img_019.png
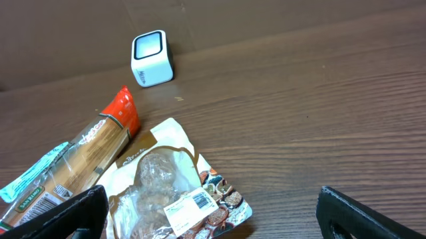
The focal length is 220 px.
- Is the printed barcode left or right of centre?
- left
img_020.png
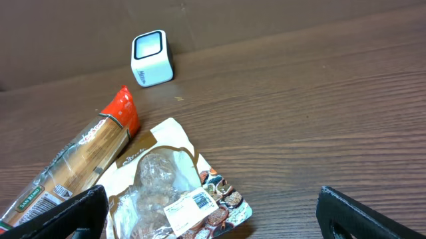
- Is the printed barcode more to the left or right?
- left
